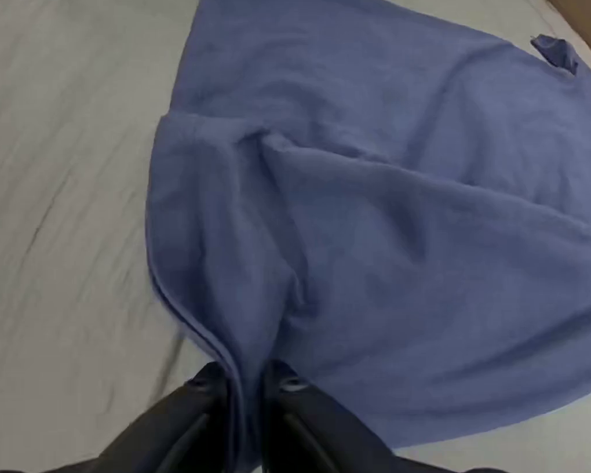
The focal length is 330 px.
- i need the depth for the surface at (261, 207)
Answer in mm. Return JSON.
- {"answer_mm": 144}
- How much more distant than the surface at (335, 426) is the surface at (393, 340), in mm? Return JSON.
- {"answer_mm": 65}
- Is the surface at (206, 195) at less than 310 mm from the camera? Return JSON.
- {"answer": true}
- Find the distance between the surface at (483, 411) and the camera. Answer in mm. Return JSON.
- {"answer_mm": 133}
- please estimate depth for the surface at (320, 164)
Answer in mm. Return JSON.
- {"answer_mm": 155}
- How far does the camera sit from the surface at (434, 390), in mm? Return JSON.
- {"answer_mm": 134}
